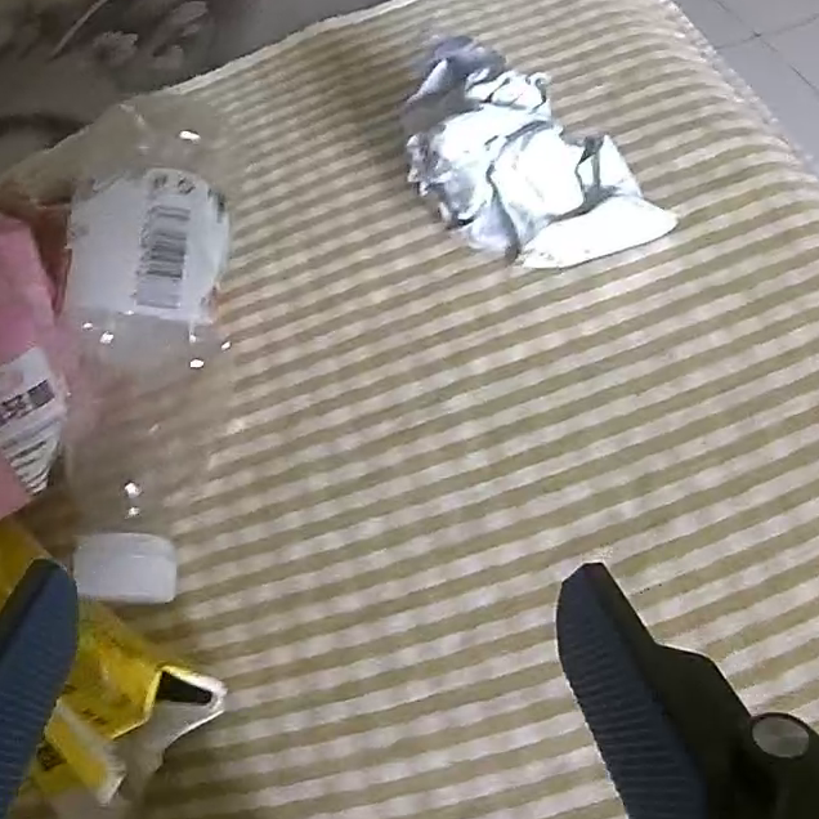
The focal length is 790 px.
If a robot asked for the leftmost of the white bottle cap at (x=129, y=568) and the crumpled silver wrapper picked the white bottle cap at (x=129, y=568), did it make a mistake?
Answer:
No
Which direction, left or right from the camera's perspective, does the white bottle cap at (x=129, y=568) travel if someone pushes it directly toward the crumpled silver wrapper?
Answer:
Right
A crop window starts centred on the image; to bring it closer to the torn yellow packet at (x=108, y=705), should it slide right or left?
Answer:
Left
